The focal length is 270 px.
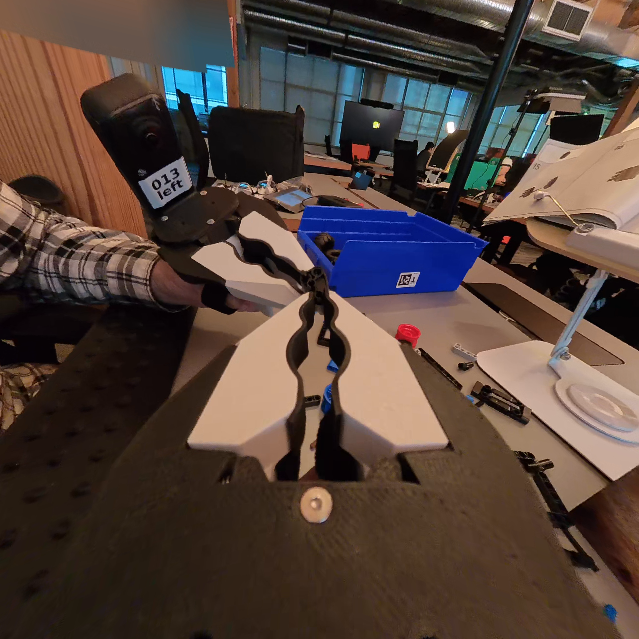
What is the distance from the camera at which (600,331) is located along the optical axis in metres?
0.470

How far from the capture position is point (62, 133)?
0.456 m

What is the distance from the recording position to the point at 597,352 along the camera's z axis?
41.3cm

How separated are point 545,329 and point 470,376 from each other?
0.237 m

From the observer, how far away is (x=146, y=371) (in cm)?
25.1

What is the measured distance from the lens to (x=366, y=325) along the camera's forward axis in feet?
0.345

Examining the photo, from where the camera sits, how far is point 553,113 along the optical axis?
1834 mm

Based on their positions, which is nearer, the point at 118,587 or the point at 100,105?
the point at 118,587

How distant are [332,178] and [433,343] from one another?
1512mm

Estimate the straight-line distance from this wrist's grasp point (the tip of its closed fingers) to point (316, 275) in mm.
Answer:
11

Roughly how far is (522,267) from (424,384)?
8.736 feet

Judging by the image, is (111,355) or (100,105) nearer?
(100,105)

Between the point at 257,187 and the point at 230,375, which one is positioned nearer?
the point at 230,375

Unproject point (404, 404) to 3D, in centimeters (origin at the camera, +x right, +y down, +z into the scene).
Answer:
(2.3, 2.3, 7.3)

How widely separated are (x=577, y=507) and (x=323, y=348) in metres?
0.258

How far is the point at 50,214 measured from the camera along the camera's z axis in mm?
336

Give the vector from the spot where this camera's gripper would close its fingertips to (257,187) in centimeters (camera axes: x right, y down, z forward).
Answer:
(-18.9, -38.5, 65.8)

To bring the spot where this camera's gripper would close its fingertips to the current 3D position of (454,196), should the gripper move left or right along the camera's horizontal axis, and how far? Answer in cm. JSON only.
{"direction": "right", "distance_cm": 50.1}

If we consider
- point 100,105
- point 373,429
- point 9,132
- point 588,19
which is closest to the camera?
point 373,429

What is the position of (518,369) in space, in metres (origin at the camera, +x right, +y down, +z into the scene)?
(0.257, 0.065, 0.346)

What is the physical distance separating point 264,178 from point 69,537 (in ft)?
3.732

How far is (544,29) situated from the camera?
3.731 metres

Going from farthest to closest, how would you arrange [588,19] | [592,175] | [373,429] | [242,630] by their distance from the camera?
1. [588,19]
2. [592,175]
3. [373,429]
4. [242,630]

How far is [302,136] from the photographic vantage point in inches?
39.80

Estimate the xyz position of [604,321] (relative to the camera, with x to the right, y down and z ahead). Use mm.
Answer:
(1788, 16, 1682)

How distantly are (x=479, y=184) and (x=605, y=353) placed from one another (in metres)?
2.690

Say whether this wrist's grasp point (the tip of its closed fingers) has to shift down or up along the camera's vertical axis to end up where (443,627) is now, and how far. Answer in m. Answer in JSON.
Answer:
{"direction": "down", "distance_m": 0.057}
